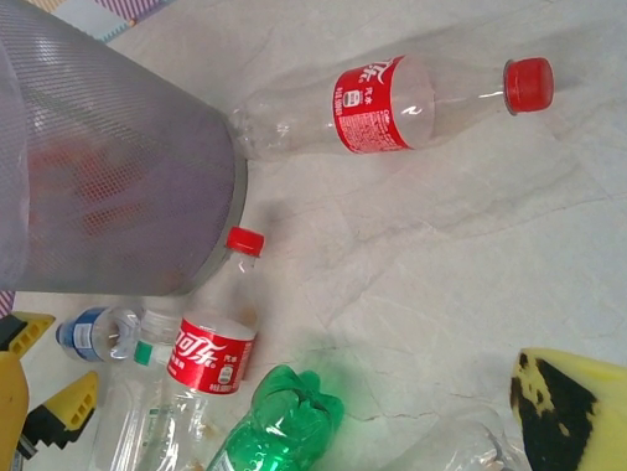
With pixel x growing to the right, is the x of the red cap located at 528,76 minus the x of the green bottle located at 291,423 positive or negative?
Positive.
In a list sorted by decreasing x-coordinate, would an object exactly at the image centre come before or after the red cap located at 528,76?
After.
